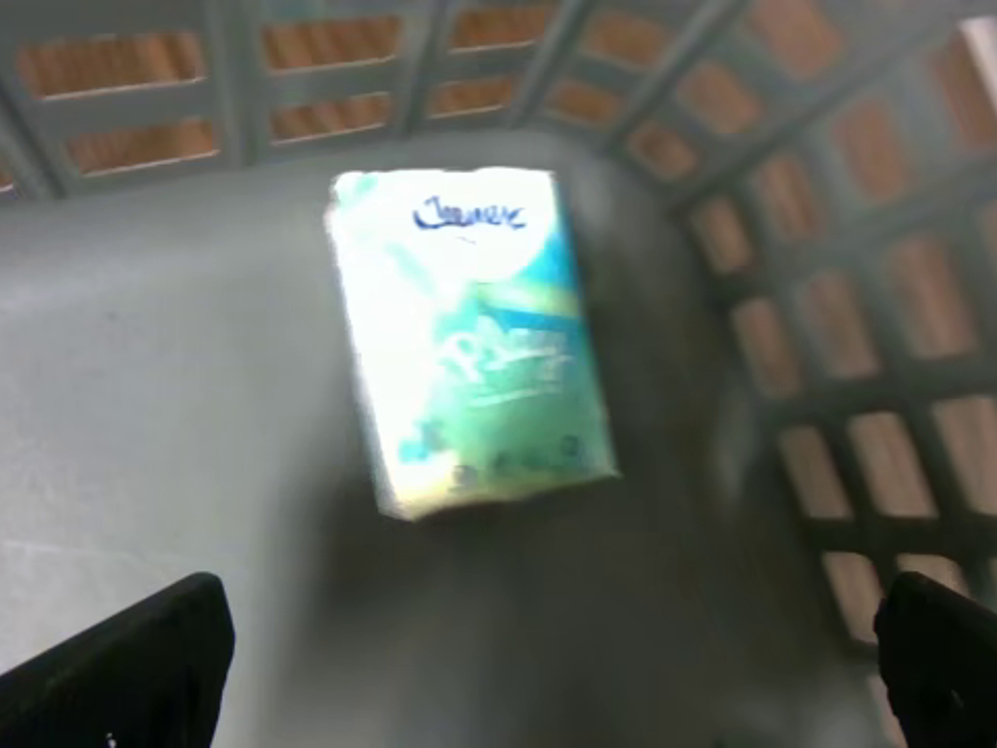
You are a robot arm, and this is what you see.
| approx. length of the green packet (cm) | 7.4 |
| the green packet grasp width (cm) | 5.2 |
| viewer distance to the green packet (cm) | 14.6 |
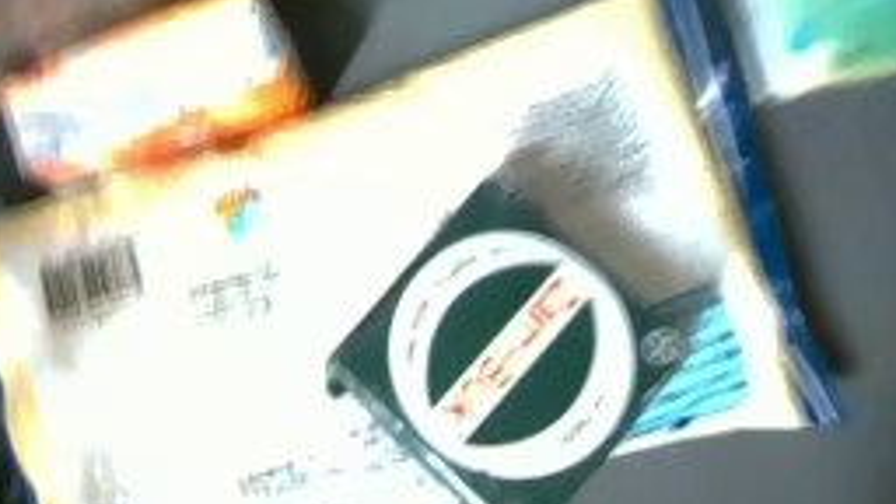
| approx. length of the orange-red package (cm) | 7.4 |
| the orange-red package grasp width (cm) | 3.6 |
| viewer distance to the orange-red package (cm) | 28.4 |
